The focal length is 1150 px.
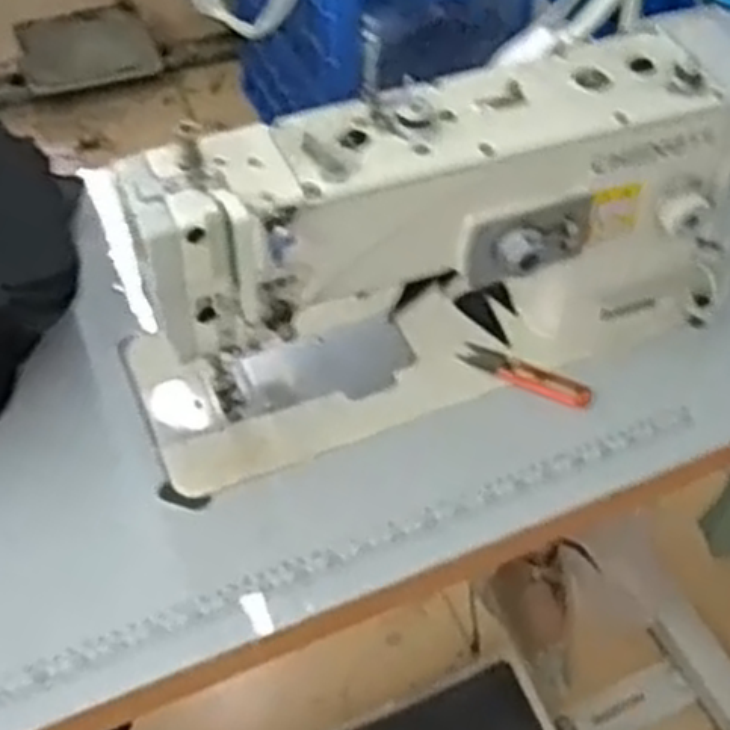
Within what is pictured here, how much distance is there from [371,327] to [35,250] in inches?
10.64

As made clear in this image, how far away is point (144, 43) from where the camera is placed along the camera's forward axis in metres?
2.46

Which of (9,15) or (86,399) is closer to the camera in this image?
(86,399)

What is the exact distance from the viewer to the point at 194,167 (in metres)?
0.77

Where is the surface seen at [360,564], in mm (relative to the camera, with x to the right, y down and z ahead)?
(-2, 142, 847)

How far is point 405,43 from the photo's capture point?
1840 mm

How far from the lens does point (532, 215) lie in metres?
0.85

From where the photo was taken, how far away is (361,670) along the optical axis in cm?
159.1

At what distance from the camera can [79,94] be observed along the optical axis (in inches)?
96.18

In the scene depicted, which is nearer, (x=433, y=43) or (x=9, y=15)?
(x=433, y=43)

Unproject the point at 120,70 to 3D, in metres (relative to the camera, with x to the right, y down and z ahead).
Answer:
(-0.513, -0.620, 2.423)

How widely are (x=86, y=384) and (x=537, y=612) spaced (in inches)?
17.90

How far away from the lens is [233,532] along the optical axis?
0.88 meters

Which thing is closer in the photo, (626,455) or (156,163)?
(156,163)

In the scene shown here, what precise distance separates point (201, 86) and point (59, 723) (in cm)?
178.3

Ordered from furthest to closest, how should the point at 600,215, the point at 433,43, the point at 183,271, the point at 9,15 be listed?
the point at 9,15 > the point at 433,43 > the point at 600,215 > the point at 183,271

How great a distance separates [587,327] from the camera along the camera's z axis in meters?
0.97

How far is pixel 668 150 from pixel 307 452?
0.36 metres

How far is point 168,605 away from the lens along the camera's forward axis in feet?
2.75

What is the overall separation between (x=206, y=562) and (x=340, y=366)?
19.6 cm

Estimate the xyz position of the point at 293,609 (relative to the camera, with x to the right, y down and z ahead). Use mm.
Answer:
(-47, 168, 824)

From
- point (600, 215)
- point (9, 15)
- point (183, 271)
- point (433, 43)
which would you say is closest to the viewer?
point (183, 271)

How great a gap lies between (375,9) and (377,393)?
1.02 m
